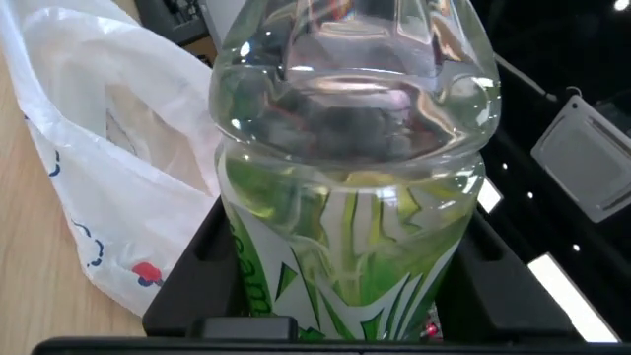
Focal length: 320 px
Give an estimate of the distance between pixel 557,109 and the bag @ 108,147. ~2942 mm.
Quick one: depth of the bag @ 108,147? ~176 mm.
Which sits in front relative to the camera, pixel 167,189 or pixel 557,109? Pixel 167,189.
Pixel 615,245 and pixel 167,189: distance? ~3228 mm.
Say how far pixel 34,123 is from pixel 56,300. ~92 mm.
What's the depth of pixel 34,123 in this frame? ~157 mm.
